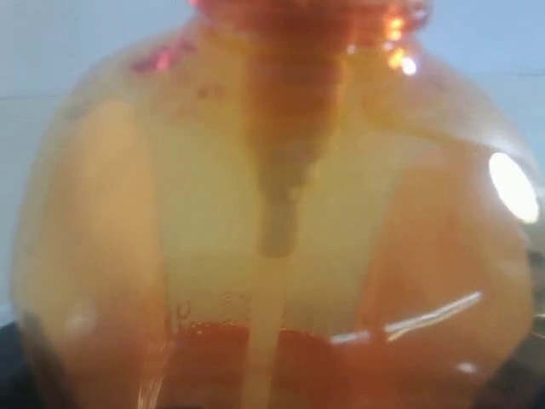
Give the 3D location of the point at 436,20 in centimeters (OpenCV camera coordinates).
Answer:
(23.8, -23.6, 60.7)

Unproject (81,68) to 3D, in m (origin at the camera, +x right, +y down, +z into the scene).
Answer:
(-0.206, -0.127, 0.461)

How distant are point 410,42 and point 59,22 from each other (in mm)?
457

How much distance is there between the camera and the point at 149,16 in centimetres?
45.5

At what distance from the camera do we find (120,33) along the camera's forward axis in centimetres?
45.4

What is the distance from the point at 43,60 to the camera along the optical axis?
0.44 m

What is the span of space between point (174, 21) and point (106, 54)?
84 millimetres

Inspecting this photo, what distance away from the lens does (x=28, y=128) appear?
1.359 ft

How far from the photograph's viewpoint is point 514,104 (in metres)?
0.63

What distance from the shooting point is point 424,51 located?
2.063 feet

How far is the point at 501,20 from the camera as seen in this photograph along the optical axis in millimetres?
654

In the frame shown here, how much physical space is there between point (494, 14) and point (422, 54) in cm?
13.0

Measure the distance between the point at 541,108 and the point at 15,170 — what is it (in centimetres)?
68.9

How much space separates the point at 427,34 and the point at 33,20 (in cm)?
50.8

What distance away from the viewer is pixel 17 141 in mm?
394

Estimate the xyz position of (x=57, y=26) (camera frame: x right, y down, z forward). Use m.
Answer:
(-0.213, -0.159, 0.424)

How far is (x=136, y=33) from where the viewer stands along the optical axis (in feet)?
1.51
